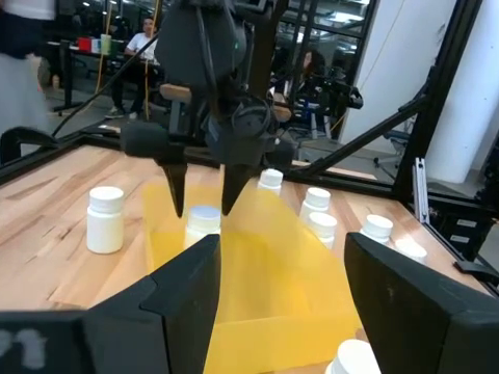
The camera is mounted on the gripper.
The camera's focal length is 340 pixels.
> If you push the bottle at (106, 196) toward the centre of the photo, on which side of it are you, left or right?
left
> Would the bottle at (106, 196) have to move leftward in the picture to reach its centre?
no
